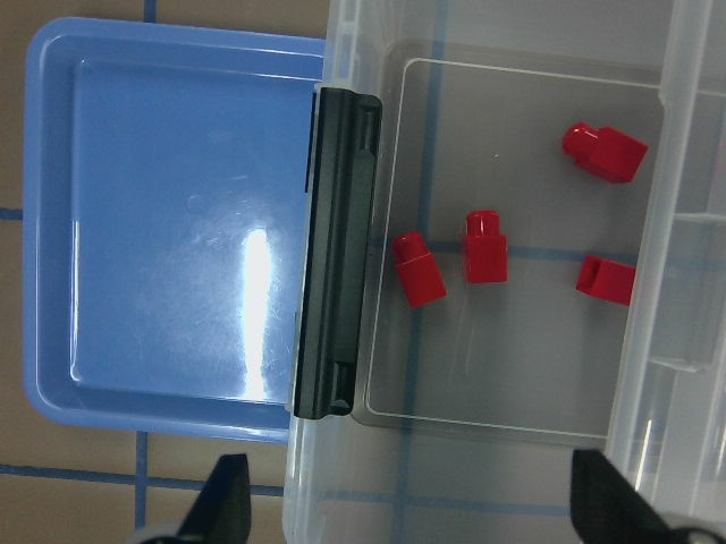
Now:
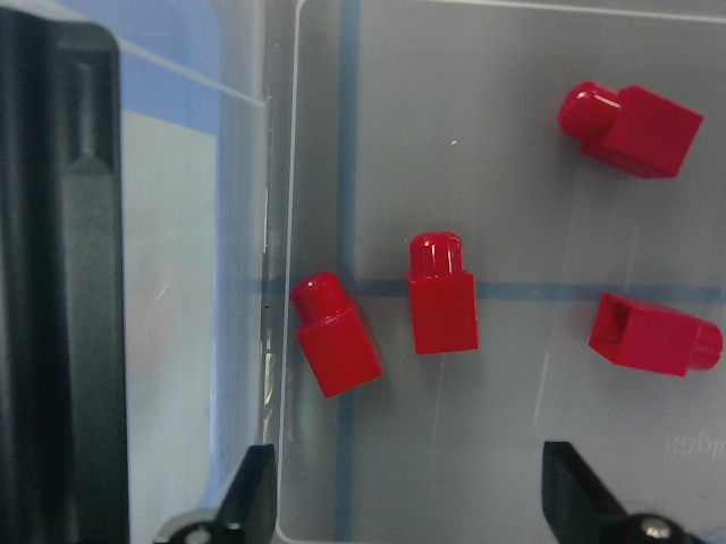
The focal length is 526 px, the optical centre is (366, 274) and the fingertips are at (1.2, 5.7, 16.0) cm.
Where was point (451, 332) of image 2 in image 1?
[490, 270]
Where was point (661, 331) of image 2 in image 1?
[618, 277]
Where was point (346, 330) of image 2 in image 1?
[426, 265]
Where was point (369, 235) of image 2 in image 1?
[438, 212]
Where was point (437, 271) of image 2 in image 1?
[483, 233]
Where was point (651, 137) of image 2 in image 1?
[616, 158]
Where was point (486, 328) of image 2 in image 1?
[510, 273]
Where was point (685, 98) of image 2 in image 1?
[638, 134]
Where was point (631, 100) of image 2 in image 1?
[605, 135]
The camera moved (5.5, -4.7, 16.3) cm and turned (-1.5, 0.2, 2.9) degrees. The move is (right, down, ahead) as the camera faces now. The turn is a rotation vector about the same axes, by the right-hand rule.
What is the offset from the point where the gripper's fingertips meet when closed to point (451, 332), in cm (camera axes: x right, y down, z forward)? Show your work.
In image 1: (490, 270)
Lens distortion: small
Corrected for the turn = (490, 270) rotated by (1.5, -0.2, -2.9) degrees = (487, 250)
Disparity in y = 250 − 332 = -82 px
Pixels from centre = 250 − 274 = -24 px
Depth = (focal length × move down − pixels from centre × move ahead) ÷ disparity = (526 × (-4.7) − (-24) × 16.3) ÷ (-82) = (-2472.2 − (-391.2)) ÷ (-82) = -2081 ÷ (-82) = 25.4 cm
Right of the camera = (x − centre x) × depth ÷ focal length = (451 − 366) × 25.4 ÷ 526 = 4.1 cm
Down from the camera = (y − centre y) × depth ÷ focal length = (332 − 274) × 25.4 ÷ 526 = 2.8 cm
Offset = (right, down, depth) − fingertips = (4.1, 2.8, 25.4) − (1.2, 5.7, 16.0) = (2.9, -2.9, 9.4) cm
Between the fingers? no
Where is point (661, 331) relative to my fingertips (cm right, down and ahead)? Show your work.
In image 1: (618, 277)
Lens distortion: small
Corrected for the turn = (618, 277) rotated by (1.5, -0.2, -2.9) degrees = (615, 251)
Disparity in y = 251 − 331 = -80 px
Pixels from centre = 251 − 274 = -23 px
Depth = (focal length × move down − pixels from centre × move ahead) ÷ disparity = (526 × (-4.7) − (-23) × 16.3) ÷ (-80) = (-2472.2 − (-374.9)) ÷ (-80) = -2097.3 ÷ (-80) = 26.2 cm
Right of the camera = (x − centre x) × depth ÷ focal length = (661 − 366) × 26.2 ÷ 526 = 14.7 cm
Down from the camera = (y − centre y) × depth ÷ focal length = (331 − 274) × 26.2 ÷ 526 = 2.8 cm
Offset = (right, down, depth) − fingertips = (14.7, 2.8, 26.2) − (1.2, 5.7, 16.0) = (13.5, -2.9, 10.2) cm
Between the fingers? no
